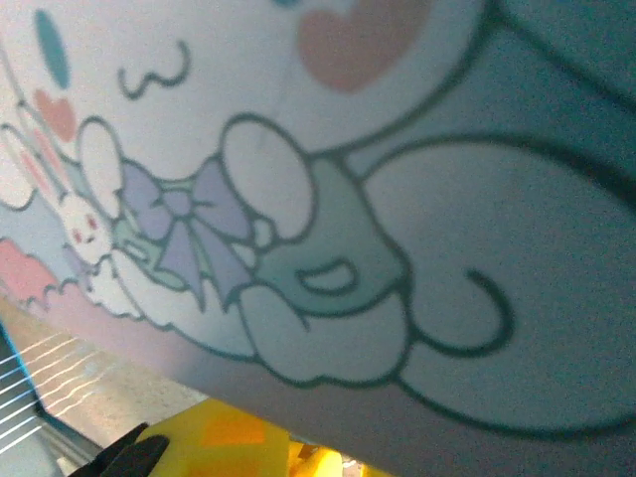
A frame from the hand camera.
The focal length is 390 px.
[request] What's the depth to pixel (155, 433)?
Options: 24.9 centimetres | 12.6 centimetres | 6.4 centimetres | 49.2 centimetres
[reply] 6.4 centimetres
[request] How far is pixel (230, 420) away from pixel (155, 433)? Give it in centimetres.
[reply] 1.3 centimetres
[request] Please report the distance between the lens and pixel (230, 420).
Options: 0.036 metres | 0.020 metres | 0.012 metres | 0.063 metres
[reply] 0.063 metres
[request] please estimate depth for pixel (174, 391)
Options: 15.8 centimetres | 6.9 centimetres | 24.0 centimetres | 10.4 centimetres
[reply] 24.0 centimetres
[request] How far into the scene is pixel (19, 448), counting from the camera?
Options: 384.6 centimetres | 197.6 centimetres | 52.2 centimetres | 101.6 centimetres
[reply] 52.2 centimetres
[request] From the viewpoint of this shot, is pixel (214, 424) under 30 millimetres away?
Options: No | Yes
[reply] No
